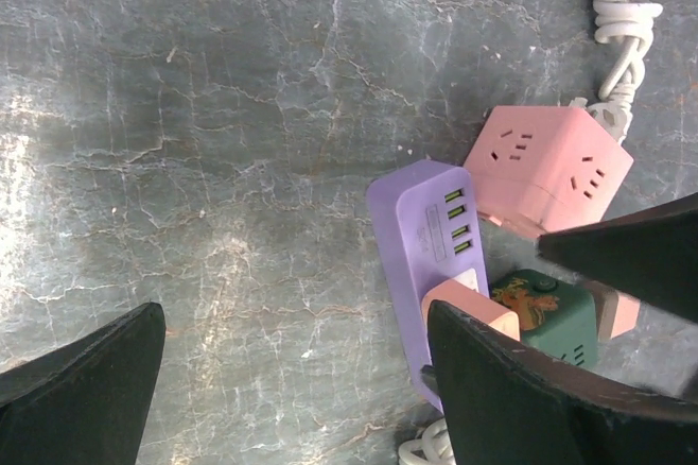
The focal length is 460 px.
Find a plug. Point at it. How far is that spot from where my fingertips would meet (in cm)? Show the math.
Where the fingertips would meet: pixel (294, 313), depth ≈ 14.9 cm
Plug: pixel (546, 164), depth ≈ 22.6 cm
Ahead = object depth − fingertip depth = 22.6 − 14.9 = 7.7 cm
Right of the fingertips ≈ 12.4 cm
Down from the fingertips ≈ -6.4 cm
Total distance = √(ahead² + right² + down²) = √(7.7² + 12.4² + (-6.4)²) = 15.9 cm
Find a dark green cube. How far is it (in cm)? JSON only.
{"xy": [553, 305], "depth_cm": 27.7}
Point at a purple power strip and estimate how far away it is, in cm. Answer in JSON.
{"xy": [422, 207], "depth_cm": 23.7}
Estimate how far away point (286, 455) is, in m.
0.291
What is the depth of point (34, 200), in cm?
19.6
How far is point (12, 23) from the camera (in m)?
0.175
